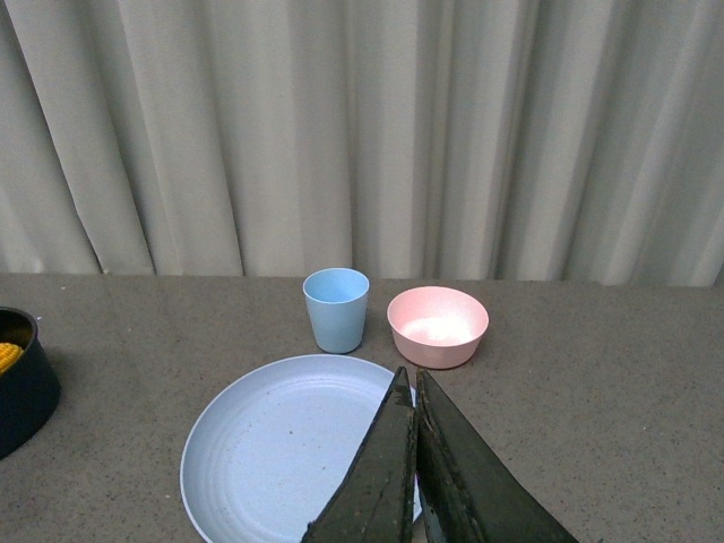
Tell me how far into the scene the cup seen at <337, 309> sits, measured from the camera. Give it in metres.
It's about 0.495 m away.

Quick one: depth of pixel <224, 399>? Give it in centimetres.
Around 44.2 cm.

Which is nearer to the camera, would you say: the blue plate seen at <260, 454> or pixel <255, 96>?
The blue plate seen at <260, 454>, it seems.

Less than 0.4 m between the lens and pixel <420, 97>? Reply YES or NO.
NO.

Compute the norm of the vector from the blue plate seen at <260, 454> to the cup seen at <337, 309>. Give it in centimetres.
The distance is about 16.6 cm.

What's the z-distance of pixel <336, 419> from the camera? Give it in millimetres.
Close to 446 mm.

